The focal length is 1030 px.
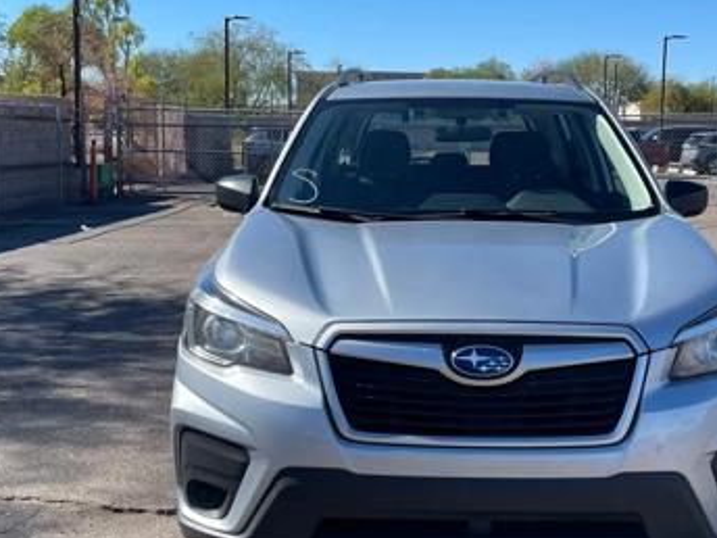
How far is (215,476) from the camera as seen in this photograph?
3.17 meters

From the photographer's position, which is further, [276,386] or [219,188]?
[219,188]

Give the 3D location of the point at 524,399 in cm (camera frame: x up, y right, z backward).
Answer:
(-38, 48, -299)

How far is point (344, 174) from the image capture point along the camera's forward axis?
4.65 metres

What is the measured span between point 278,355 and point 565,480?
929 millimetres

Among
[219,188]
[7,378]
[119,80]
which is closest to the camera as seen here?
[219,188]

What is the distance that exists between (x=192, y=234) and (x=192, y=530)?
1271cm

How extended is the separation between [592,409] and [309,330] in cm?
87

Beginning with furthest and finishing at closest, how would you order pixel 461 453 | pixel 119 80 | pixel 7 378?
pixel 119 80
pixel 7 378
pixel 461 453

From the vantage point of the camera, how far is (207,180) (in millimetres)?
29026

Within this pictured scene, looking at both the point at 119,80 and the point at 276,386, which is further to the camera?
the point at 119,80

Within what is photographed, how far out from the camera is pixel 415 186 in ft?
14.9

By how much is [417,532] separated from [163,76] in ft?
240

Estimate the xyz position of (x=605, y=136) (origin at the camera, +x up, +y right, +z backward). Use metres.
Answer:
(0.64, 1.19, -4.91)

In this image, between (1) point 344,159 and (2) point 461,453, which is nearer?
(2) point 461,453

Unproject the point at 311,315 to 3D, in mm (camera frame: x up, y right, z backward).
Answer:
(-141, -140, -3145)

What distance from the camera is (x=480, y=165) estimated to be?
15.5 feet

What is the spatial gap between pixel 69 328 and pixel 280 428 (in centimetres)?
566

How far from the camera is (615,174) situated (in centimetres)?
471

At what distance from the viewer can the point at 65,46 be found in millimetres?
61254

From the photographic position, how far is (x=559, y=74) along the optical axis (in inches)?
246

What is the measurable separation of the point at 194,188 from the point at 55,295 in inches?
672

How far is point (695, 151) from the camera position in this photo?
3385cm
